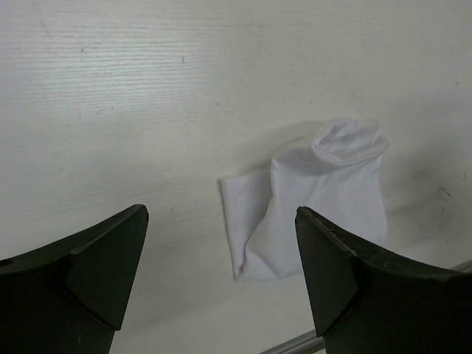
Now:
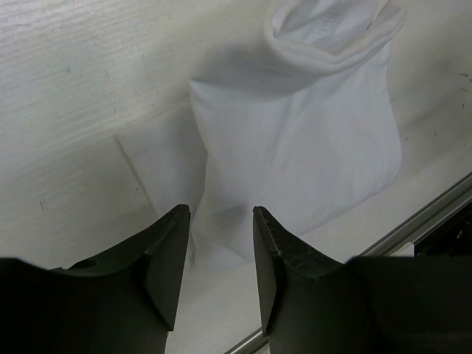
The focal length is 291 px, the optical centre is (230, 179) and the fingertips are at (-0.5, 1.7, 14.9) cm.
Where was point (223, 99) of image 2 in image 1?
[285, 171]
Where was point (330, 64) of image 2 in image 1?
[339, 163]
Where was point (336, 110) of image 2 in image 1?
[344, 191]
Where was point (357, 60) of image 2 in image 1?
[353, 163]
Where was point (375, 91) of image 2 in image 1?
[369, 185]
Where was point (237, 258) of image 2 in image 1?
[270, 273]
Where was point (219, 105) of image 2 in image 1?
[283, 173]
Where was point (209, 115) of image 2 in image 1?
[278, 177]
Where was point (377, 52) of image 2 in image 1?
[372, 161]
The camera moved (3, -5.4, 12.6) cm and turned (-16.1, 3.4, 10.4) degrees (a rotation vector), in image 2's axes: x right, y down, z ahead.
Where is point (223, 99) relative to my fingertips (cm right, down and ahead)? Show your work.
Match in image 1: (285, 171)
Lens distortion: small
With the camera's turn undone = (285, 171) rotated by (16.1, -3.4, -10.4) degrees = (260, 78)
Disparity in x = 260 − 223 = 37 px
Pixels from centre = 260 − 230 = 30 px
Depth = (focal length × move right − pixels from centre × move ahead) / disparity = (291 × 3 − 30 × 12.6) / 37 = (873 − 378) / 37 = 495 / 37 = 13.4 cm
Right of the camera = (x − centre x) × depth / focal length = (223 − 230) × 13.4 / 291 = -0.3 cm
Down from the camera = (y − centre y) × depth / focal length = (99 − 179) × 13.4 / 291 = -3.7 cm
From the fingertips = (right, down, depth) − fingertips = (-0.3, -3.7, 13.4) − (-0.5, 1.7, 14.9) = (0.2, -5.4, -1.5) cm
If I closed now, would that point be between the fingertips? no
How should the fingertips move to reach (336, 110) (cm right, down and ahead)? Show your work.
Match in image 1: (344, 191)
Lens distortion: small
With the camera's turn undone = (344, 191) rotated by (16.1, -3.4, -10.4) degrees = (321, 89)
Disparity in y = 89 − 110 = -21 px
Pixels from centre = 89 − 179 = -90 px
Depth = (focal length × move down − pixels from centre × move ahead) / disparity = (291 × (-5.4) − (-90) × 12.6) / (-21) = (-1571.4 − (-1134)) / (-21) = -437.4 / (-21) = 20.8 cm
Right of the camera = (x − centre x) × depth / focal length = (336 − 230) × 20.8 / 291 = 7.6 cm
Down from the camera = (y − centre y) × depth / focal length = (110 − 179) × 20.8 / 291 = -4.9 cm
From the fingertips = (right, down, depth) − fingertips = (7.6, -4.9, 20.8) − (-0.5, 1.7, 14.9) = (8.1, -6.6, 5.9) cm
If I closed now, would that point be between the fingertips? no
